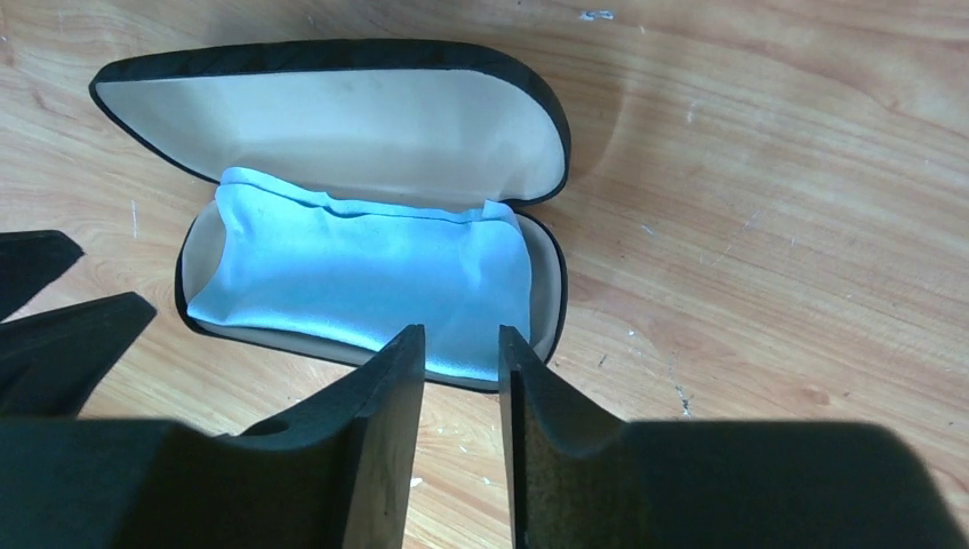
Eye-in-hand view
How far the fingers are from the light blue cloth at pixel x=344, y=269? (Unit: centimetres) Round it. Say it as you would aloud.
Six centimetres.
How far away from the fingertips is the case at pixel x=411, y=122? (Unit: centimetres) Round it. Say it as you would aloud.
Seven centimetres.
